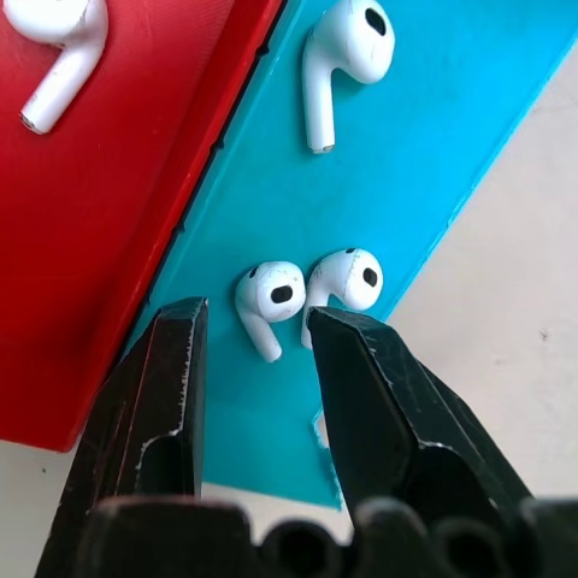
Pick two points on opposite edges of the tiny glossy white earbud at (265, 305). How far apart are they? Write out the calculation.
Physical size: about 2.3 cm
Endpoints: (251, 338), (285, 261)
Size in the image = sqrt((285 - 251)^2 + (338 - 261)^2) = 84 px
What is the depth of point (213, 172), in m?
0.105
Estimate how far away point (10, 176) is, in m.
0.109
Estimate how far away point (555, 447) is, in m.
0.192
